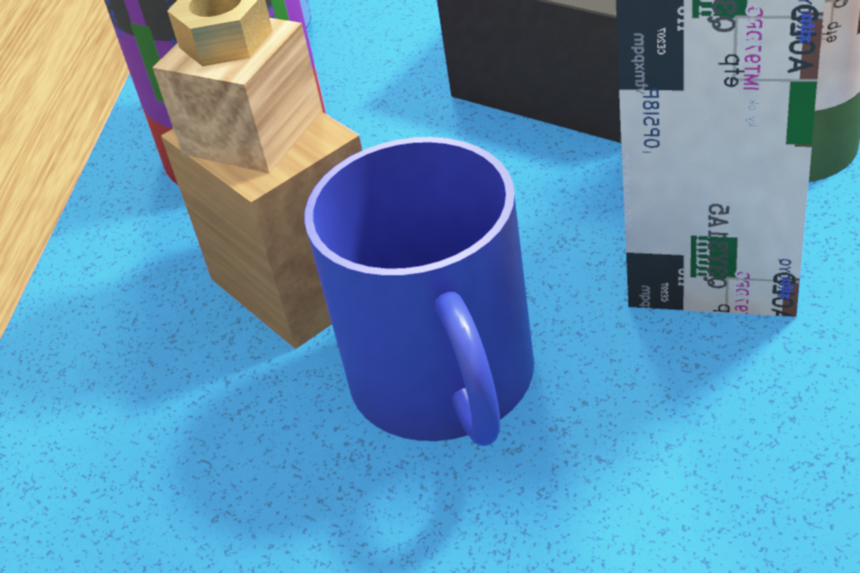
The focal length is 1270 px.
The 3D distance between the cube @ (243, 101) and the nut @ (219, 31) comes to 0.027 m.
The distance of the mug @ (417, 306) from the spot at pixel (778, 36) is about 0.154 m.
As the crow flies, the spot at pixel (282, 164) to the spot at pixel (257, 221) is 0.026 m.
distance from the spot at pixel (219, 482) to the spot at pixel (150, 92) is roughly 0.201 m
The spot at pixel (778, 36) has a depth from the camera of 0.430 m.
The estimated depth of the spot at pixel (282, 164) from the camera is 0.503 m.
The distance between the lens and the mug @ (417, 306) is 0.447 m.
